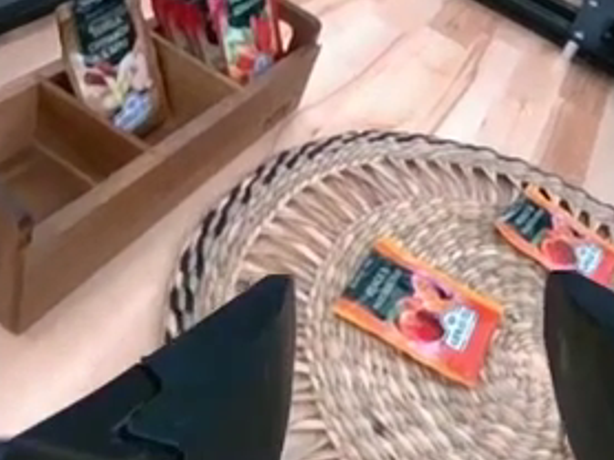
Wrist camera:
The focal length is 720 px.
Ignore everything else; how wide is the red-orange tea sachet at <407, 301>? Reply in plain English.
In reality, the red-orange tea sachet at <407, 301> is 3.0 in wide.

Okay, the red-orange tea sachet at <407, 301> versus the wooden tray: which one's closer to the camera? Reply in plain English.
Checking the red-orange tea sachet at <407, 301> against the wooden tray, the one with less depth is the wooden tray.

